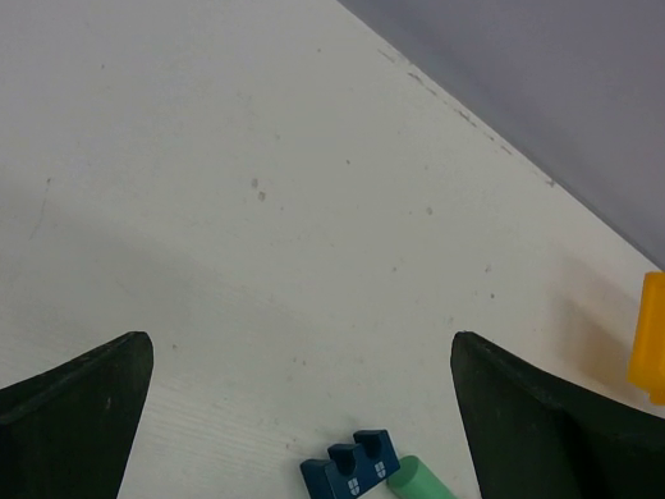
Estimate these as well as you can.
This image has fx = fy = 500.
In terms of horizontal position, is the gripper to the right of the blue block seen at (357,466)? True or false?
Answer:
false
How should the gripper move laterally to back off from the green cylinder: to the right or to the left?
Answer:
left
